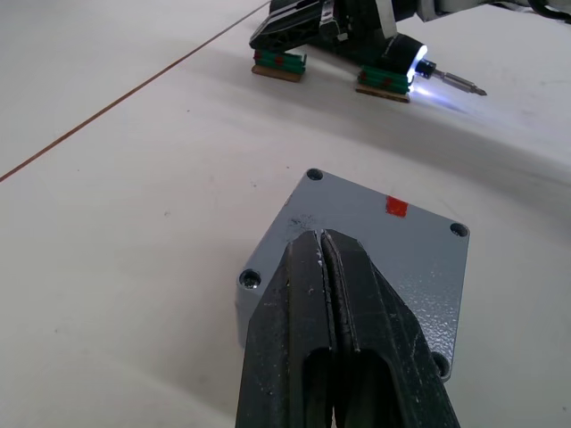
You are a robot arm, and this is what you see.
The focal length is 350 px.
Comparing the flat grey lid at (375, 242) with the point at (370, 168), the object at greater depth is the point at (370, 168).
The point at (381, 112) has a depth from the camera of 29.8 cm.
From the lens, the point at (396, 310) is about 6.5 cm away.
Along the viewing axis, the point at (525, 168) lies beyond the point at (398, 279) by 14.6 cm.
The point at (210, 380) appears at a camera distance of 14.8 cm.
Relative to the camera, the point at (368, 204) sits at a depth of 15.5 cm.
